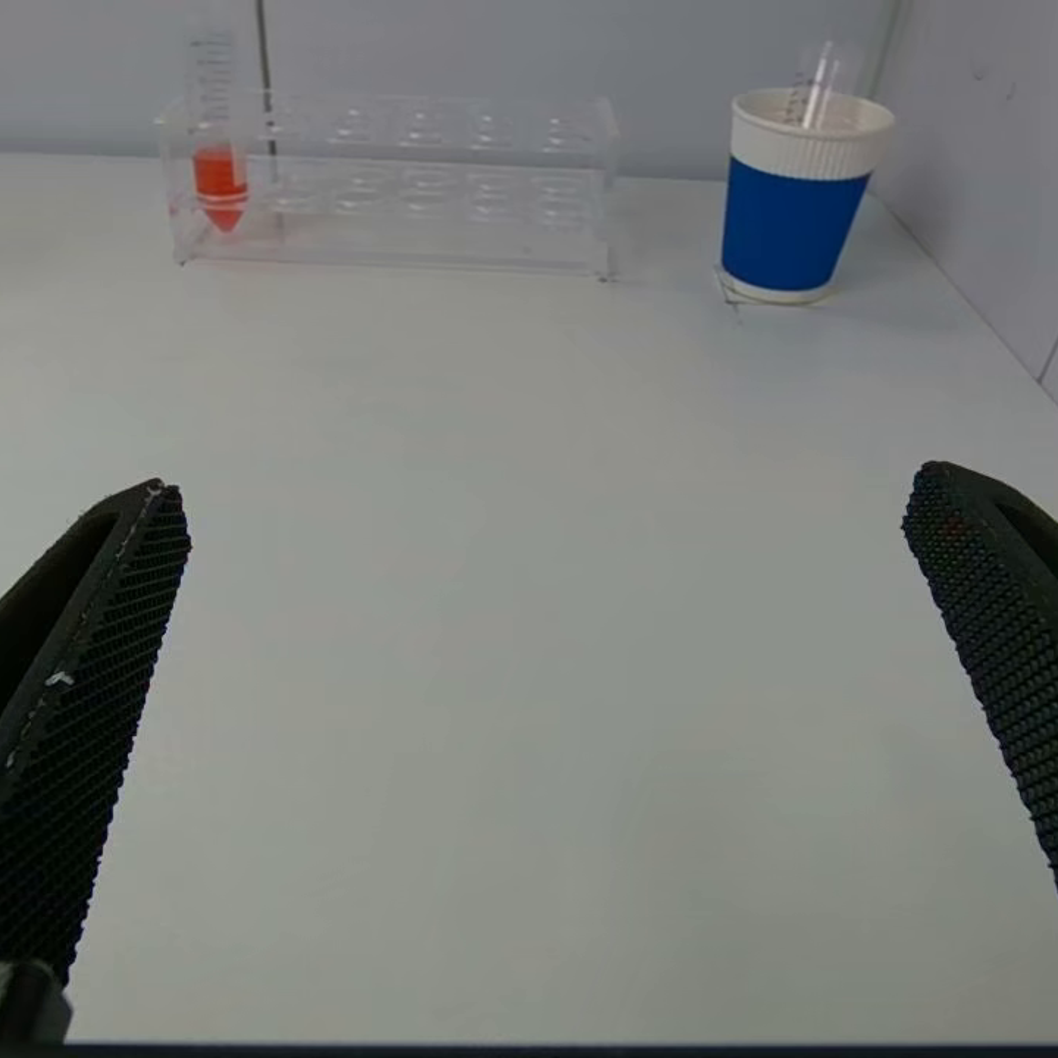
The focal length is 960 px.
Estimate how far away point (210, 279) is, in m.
0.50
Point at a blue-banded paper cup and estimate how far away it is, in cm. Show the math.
Pixel: (801, 166)
Edges: (797, 303), (812, 130)
Size in the image = √((812 − 797)² + (303 − 130)²) = 174 px
True size ≈ 8.9 cm
Distance = focal length × true size / size in the image = 960 × 8.9 / 174 = 49.1 cm
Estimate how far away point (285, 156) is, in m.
0.63
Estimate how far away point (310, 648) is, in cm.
29.6
